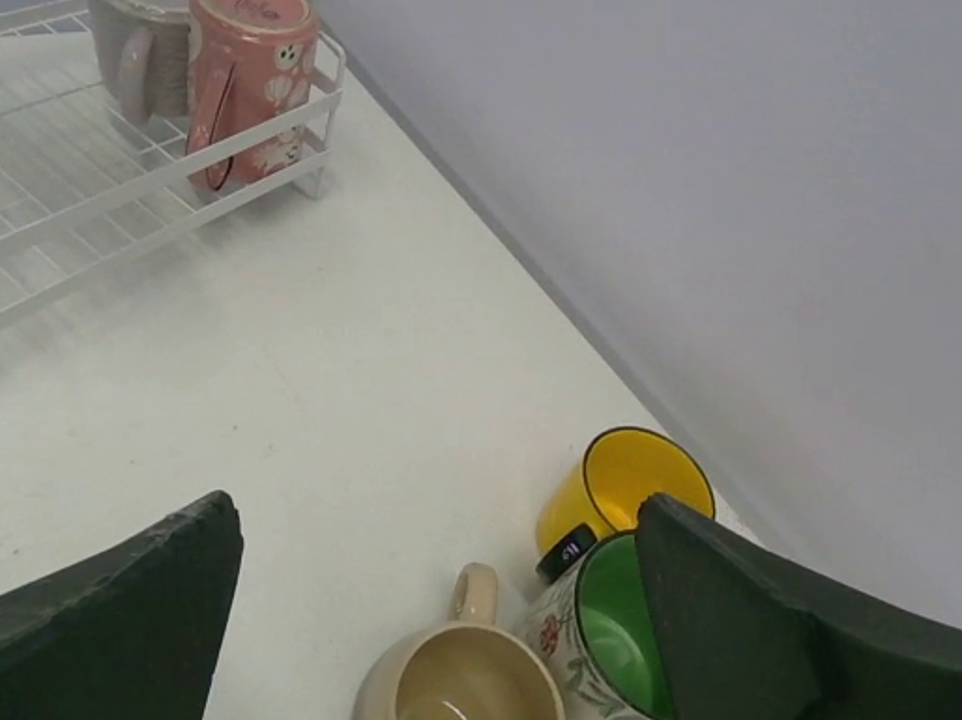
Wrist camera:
Q: If the photo were rotated 360 degrees, which side would the pink mug @ (253, 28) end up on, left or right? Answer in JSON.
A: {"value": "left"}
Q: If x increases rightward in the image, is the image x of the handle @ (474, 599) minus the image x of the yellow mug @ (627, 464) positive or negative? Answer in JSON.
A: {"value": "negative"}
Q: For a narrow frame that holds only half the photo, left or right, which half should go in so the yellow mug @ (627, 464) is included? Answer in JSON.
A: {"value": "right"}
Q: Viewed from the camera, which direction does the handle move if it trades places with the pink mug @ (253, 28): right or left? Answer in JSON.
A: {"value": "left"}
Q: With y measured upward from the image's bottom edge, is the y of the beige mug @ (457, 715) greater than the y of the handle? Answer in JSON.
A: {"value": "no"}
